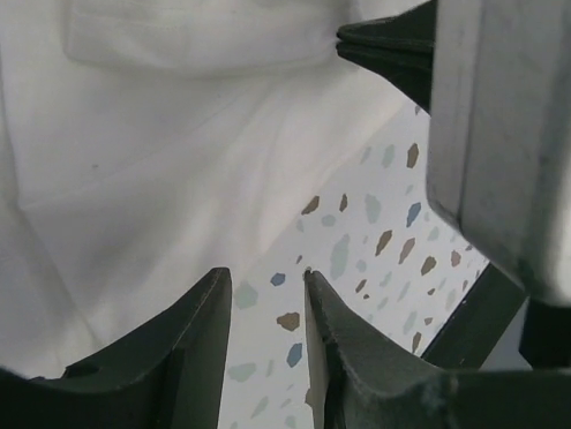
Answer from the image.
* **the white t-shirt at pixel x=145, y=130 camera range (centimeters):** 16.4
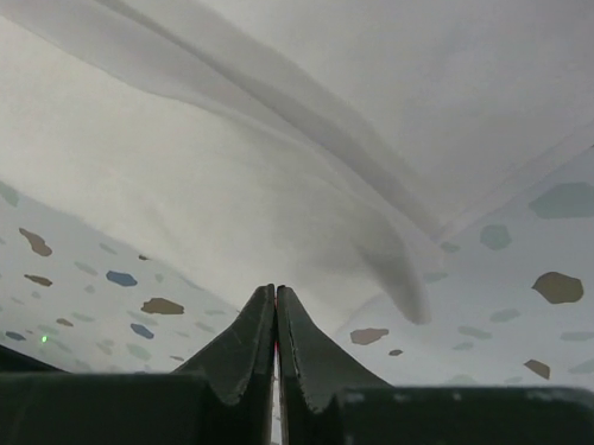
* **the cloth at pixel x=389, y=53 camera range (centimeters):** 11.2
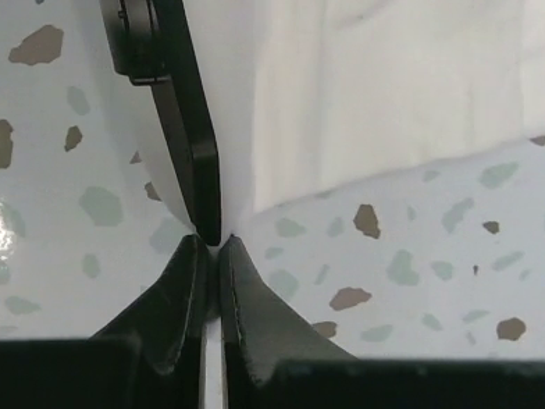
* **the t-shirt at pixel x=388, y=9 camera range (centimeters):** 21.6
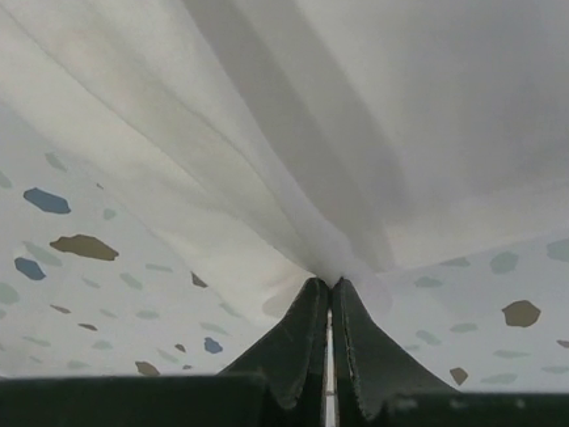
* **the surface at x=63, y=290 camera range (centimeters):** 23.5
